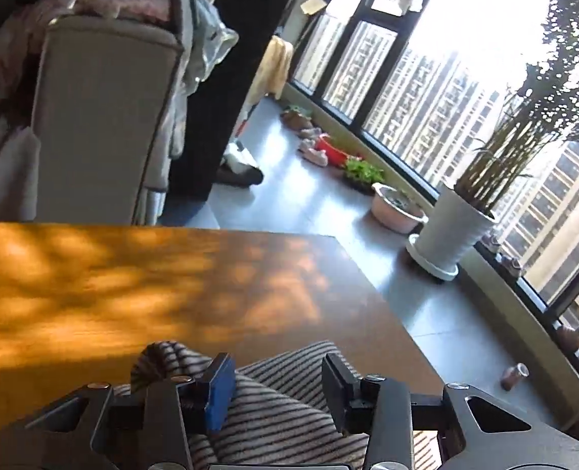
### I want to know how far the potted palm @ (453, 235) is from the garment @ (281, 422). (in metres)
1.71 metres

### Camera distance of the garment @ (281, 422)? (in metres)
0.14 metres

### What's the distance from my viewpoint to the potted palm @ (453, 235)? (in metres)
1.66 metres

